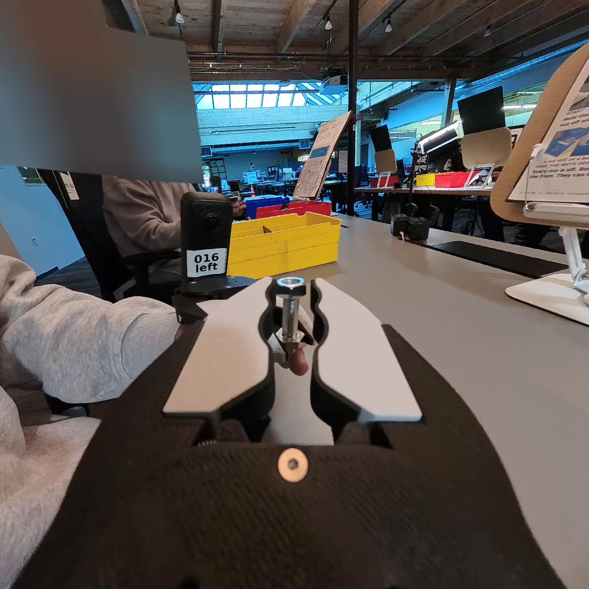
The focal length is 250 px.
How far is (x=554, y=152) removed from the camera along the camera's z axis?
1.066 feet

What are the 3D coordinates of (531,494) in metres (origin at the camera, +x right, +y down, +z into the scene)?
(0.159, 0.135, 0.166)

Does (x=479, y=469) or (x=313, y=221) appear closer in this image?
(x=479, y=469)

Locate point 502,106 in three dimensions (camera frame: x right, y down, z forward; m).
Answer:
(1.236, -1.118, 1.468)

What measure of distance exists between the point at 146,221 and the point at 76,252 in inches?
172.62

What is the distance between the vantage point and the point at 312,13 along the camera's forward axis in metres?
4.232

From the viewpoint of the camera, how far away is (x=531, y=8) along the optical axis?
177.06 inches

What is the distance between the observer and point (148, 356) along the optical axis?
0.268 meters

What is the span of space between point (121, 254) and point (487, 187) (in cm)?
221.4

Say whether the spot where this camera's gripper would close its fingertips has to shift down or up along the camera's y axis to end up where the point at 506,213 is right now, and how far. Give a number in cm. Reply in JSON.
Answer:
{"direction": "up", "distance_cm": 11.4}

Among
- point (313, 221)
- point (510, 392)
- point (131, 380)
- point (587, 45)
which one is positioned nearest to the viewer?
point (510, 392)

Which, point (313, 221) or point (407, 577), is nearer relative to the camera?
point (407, 577)

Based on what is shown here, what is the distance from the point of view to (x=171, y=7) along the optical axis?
148.55 inches

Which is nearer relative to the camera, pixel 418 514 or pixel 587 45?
pixel 418 514

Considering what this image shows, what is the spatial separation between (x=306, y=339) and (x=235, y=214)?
3.667 feet

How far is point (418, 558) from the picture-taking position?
0.130ft

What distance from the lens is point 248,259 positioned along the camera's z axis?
0.535m

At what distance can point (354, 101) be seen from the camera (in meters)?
1.493

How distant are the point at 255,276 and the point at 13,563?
46.9 centimetres

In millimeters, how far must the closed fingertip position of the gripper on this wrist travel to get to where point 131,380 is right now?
249

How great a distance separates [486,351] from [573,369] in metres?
0.072

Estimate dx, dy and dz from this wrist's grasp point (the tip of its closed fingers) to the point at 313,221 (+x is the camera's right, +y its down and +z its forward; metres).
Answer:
(0.055, -0.206, 0.570)

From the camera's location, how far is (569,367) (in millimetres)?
260

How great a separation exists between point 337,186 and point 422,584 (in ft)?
15.852

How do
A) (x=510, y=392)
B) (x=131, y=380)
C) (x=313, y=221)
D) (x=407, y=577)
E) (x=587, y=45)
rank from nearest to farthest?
1. (x=407, y=577)
2. (x=510, y=392)
3. (x=131, y=380)
4. (x=587, y=45)
5. (x=313, y=221)

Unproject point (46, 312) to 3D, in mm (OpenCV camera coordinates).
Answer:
(-285, 21, 285)

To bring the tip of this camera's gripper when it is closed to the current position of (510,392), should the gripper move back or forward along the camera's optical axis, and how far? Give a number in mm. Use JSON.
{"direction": "forward", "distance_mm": 93}
